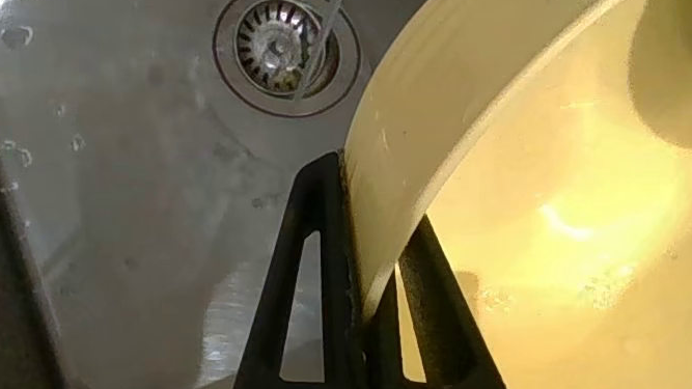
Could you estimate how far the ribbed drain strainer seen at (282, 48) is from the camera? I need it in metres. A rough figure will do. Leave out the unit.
0.55
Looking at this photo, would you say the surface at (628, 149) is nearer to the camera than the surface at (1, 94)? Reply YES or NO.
YES
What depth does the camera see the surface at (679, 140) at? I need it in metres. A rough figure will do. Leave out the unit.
0.17
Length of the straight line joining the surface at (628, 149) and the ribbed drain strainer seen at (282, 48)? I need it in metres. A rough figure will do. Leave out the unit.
0.42
